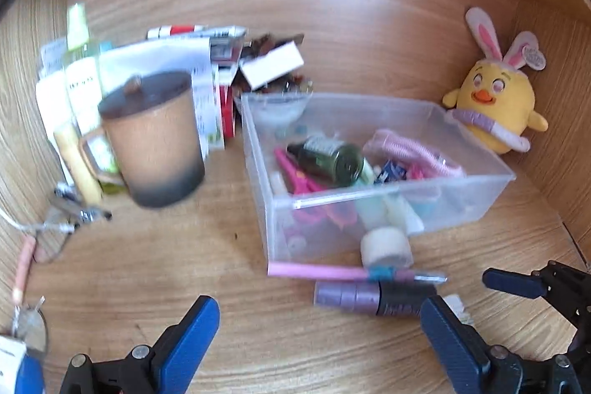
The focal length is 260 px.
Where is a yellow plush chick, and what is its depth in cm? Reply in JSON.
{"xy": [497, 90], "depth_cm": 29.8}
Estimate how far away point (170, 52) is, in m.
0.161
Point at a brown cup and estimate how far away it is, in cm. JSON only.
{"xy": [148, 116], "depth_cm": 14.6}
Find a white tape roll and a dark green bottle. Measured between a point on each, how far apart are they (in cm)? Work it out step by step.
White tape roll: pixel (383, 246), depth ≈ 18.1 cm
Dark green bottle: pixel (333, 160), depth ≈ 21.4 cm
Difference across the image ≈ 7.9 cm
Depth difference = 21.4 − 18.1 = 3.3 cm
Distance = √(difference across the image² + depth difference²) = √(7.9² + 3.3²) = 8.6 cm
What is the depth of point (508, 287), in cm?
16.5
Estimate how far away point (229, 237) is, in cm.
21.0
